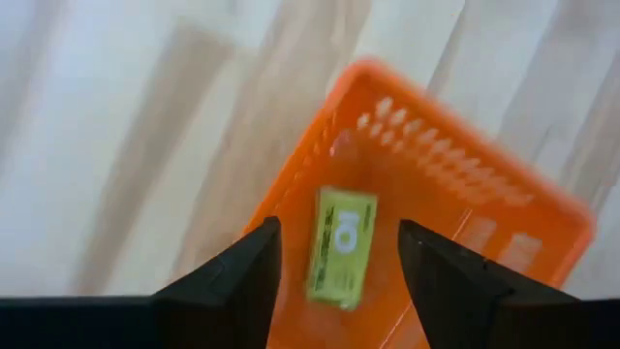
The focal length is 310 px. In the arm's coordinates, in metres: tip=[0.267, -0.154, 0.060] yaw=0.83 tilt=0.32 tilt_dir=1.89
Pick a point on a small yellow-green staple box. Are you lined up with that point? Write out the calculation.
Small yellow-green staple box: pixel (345, 207)
Where the gripper would land: (315, 206)
Offset right in the picture ≈ 0.009 m
Offset up in the picture ≈ 0.004 m
Picture right, in the arm's axes = (cos(yaw), sin(yaw)) = (cos(0.83), sin(0.83)) = (0.675, 0.738)
Picture up, in the arm's axes = (-sin(yaw), cos(yaw)) = (-0.738, 0.675)
Move = offset right * picture right + offset up * picture up = 0.009 * (0.675, 0.738) + 0.004 * (-0.738, 0.675) = (0.003, 0.009) m
Goal = tip + move = (0.267, -0.154) + (0.003, 0.009) = (0.270, -0.145) m
Length of the move = sqrt(0.003^2 + 0.009^2) = 0.009 m
Lined up (within 0.02 m)? 0.009 < 0.02, so yes
